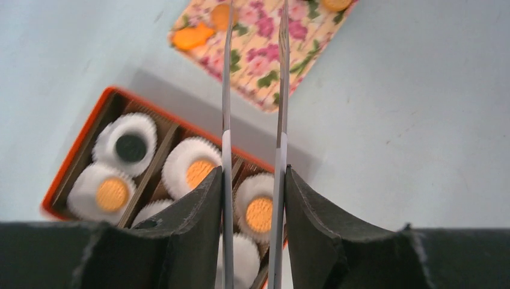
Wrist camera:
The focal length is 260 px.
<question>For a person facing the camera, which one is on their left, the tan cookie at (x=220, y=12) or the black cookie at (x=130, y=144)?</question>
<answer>the tan cookie</answer>
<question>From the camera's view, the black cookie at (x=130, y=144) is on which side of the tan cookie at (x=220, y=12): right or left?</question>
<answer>left</answer>
